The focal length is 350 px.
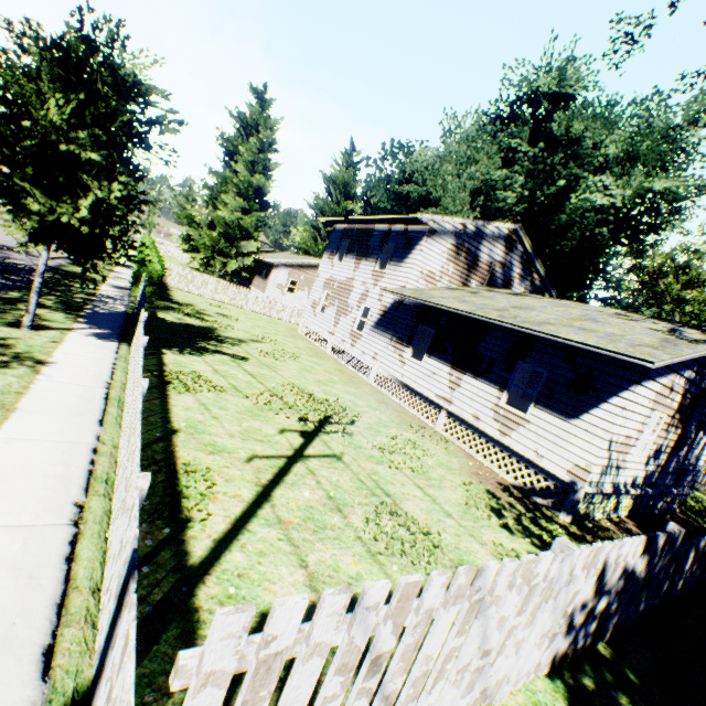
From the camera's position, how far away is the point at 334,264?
23.5 m

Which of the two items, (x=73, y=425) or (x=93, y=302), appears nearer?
(x=73, y=425)

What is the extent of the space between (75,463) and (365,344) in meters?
14.5

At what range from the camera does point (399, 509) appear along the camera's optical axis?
7020 millimetres

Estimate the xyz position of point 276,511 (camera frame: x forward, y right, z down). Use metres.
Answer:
(5.59, -1.21, 2.51)

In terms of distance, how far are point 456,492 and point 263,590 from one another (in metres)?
5.90

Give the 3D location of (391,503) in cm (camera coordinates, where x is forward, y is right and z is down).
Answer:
(710, 77, 303)

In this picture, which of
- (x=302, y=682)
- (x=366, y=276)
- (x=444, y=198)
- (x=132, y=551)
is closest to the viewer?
(x=302, y=682)

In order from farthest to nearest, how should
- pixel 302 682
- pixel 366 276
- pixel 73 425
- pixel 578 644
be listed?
pixel 366 276 → pixel 73 425 → pixel 578 644 → pixel 302 682

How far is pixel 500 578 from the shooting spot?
115 inches

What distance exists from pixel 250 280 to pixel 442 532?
40.4 metres

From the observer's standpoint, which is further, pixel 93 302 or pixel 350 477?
pixel 93 302

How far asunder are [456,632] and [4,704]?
10.7ft

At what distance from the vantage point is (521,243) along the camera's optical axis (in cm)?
1964

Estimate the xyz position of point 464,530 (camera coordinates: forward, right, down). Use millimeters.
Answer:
(7145, 2266, 3583)

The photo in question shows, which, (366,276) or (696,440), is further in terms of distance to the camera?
(366,276)

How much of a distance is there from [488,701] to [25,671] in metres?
4.15

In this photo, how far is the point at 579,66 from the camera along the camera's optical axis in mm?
29234

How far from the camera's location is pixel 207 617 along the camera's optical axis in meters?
3.60

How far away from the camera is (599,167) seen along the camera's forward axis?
106ft

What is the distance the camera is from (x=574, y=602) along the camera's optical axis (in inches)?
163

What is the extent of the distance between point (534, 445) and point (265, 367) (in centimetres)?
949

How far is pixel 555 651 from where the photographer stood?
4.25 meters
